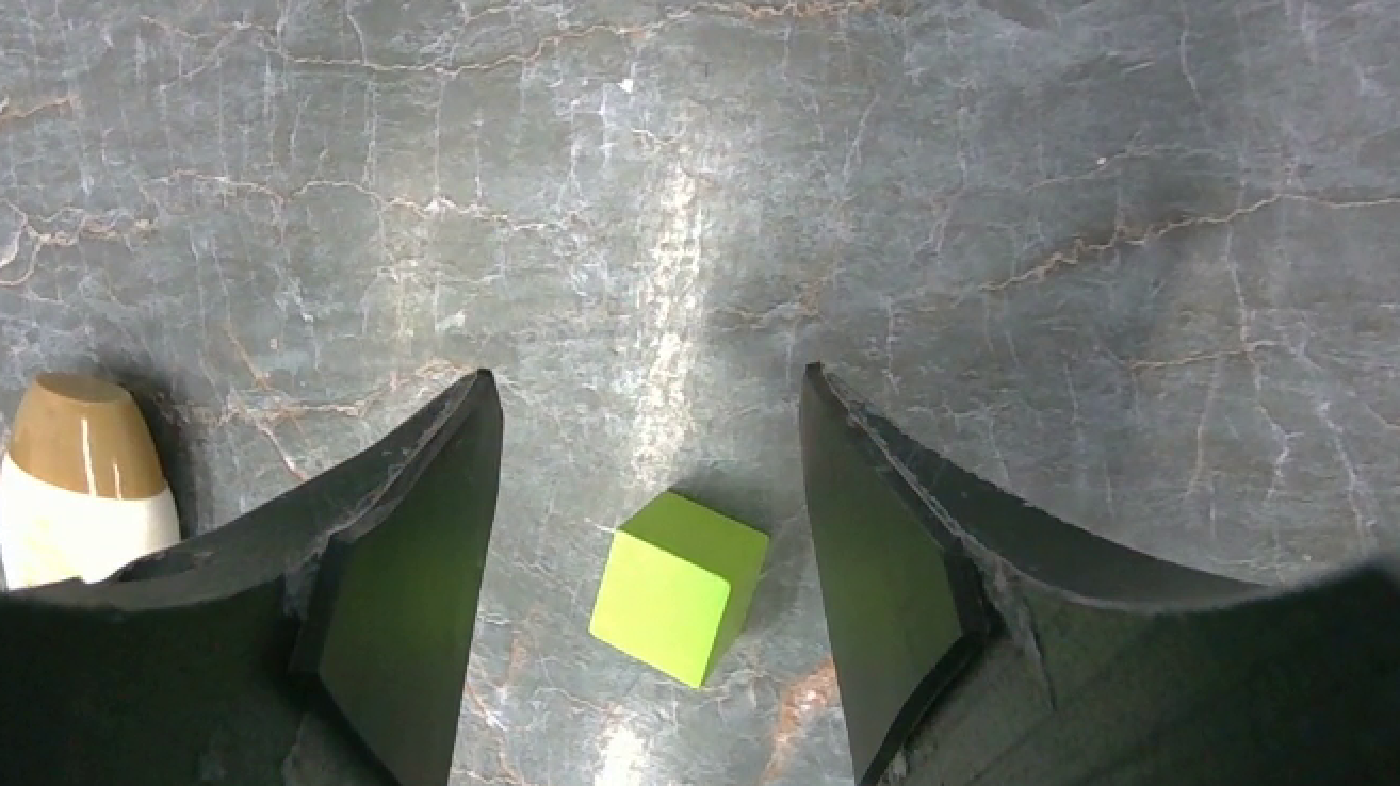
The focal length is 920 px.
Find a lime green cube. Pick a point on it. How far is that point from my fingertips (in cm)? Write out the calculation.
Where the fingertips would meet: pixel (648, 392), depth: about 15.0 cm
Lime green cube: pixel (680, 584), depth: about 17.4 cm
Ahead = object depth - fingertip depth = 17.4 - 15.0 = 2.4 cm
Right of the fingertips: about 0.6 cm
Down from the fingertips: about 3.9 cm
Straight-line distance = sqrt(ahead^2 + right^2 + down^2) = sqrt(2.4^2 + 0.6^2 + 3.9^2) = 4.6 cm
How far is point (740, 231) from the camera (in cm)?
18.6
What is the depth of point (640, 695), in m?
0.209
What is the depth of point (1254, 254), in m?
0.151
